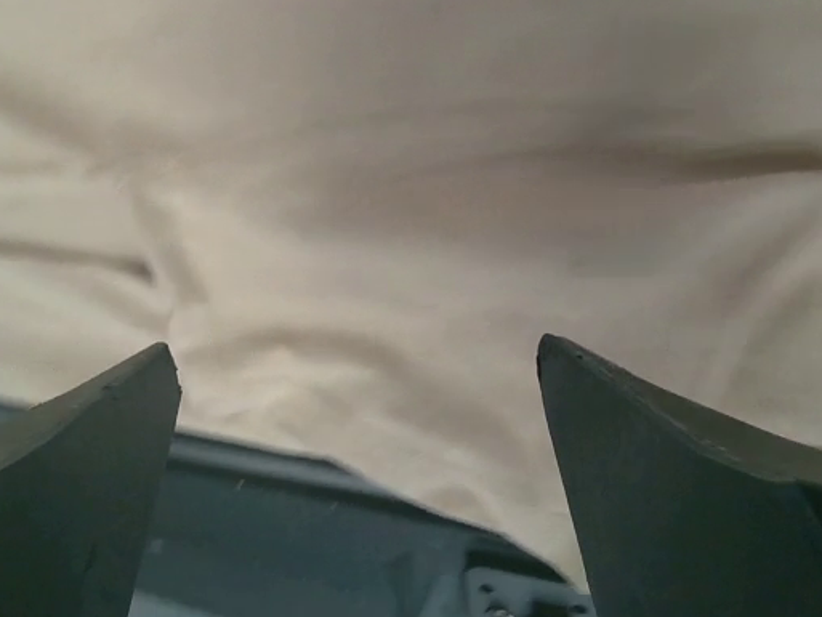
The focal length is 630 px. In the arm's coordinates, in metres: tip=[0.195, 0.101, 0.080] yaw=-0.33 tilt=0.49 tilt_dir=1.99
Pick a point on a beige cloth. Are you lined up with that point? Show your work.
Beige cloth: at (346, 140)
Where the gripper would land: (444, 209)
Error right in the image ~ -0.037 m
Error up in the image ~ 0.021 m
Image right, in the arm's axes = (cos(yaw), sin(yaw)) = (cos(-0.33), sin(-0.33)) = (0.946, -0.324)
Image up, in the arm's axes = (-sin(yaw), cos(yaw)) = (0.324, 0.946)
Move = error right * image right + error up * image up = -0.037 * (0.946, -0.324) + 0.021 * (0.324, 0.946) = (-0.028, 0.032) m
New position = tip + move = (0.195, 0.101) + (-0.028, 0.032) = (0.167, 0.133) m
Distance to move = sqrt((-0.028)**2 + 0.032**2) = 0.043 m
Lined up (within 0.02 m)? 0.043 >= 0.02, so no
